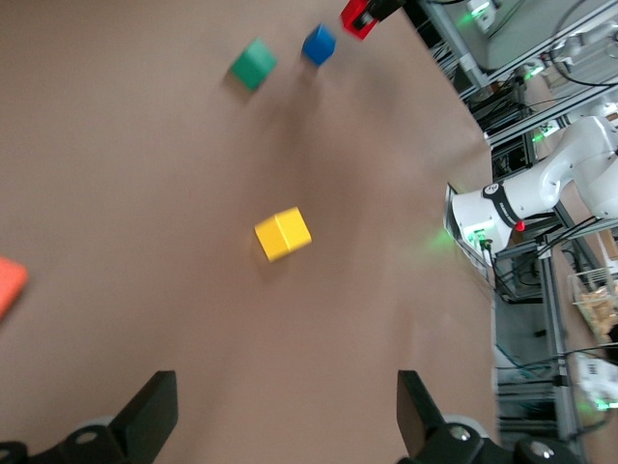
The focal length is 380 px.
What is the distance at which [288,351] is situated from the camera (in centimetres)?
50.8

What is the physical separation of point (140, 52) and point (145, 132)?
128 millimetres

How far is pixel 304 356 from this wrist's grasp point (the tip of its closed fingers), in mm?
376

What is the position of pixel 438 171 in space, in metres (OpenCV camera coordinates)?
(0.376, -0.192, 1.108)

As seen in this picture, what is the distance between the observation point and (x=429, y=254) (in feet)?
2.89

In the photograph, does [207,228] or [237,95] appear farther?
[237,95]

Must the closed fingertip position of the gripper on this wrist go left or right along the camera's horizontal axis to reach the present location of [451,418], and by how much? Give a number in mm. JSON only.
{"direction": "right", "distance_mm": 252}

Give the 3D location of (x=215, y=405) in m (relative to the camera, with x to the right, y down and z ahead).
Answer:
(-0.107, 0.188, 0.415)

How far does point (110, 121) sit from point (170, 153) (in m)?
0.08

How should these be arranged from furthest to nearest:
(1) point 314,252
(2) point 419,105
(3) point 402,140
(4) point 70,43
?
(2) point 419,105 → (3) point 402,140 → (1) point 314,252 → (4) point 70,43

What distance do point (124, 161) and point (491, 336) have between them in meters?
0.93

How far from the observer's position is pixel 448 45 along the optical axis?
2.11 m

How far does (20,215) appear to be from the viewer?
35.1cm

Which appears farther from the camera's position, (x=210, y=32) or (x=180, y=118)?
(x=210, y=32)

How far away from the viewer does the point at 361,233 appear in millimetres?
721

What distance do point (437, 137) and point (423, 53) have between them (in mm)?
437

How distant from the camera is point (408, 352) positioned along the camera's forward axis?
0.69m

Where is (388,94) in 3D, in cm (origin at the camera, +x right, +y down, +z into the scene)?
(21.6, -40.0, 105.1)

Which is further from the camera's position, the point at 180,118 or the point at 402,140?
the point at 402,140

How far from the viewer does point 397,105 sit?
1.07 metres

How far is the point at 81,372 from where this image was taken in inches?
13.42

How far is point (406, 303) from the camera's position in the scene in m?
0.74

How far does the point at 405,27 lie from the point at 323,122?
2.912 feet

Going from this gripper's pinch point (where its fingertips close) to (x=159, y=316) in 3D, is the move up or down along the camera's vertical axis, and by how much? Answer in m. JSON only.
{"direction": "down", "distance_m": 0.025}

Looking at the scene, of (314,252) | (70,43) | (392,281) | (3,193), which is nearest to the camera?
(3,193)

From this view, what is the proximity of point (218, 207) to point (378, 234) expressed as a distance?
36.2 cm

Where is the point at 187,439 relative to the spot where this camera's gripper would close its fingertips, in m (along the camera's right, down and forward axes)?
(-0.118, 0.147, 0.218)
